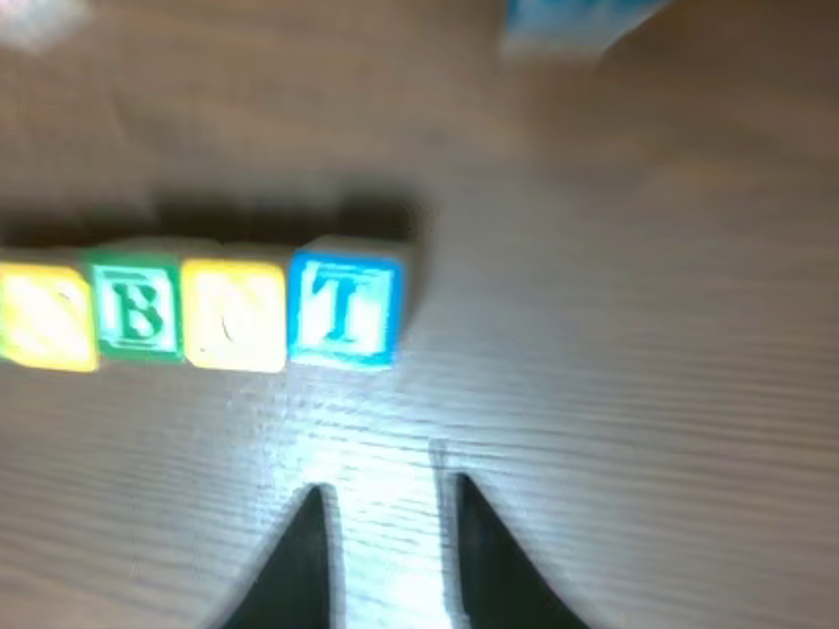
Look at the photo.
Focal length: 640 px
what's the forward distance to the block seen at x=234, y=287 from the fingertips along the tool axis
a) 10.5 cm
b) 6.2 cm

a) 10.5 cm

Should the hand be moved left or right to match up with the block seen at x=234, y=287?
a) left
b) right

a) left

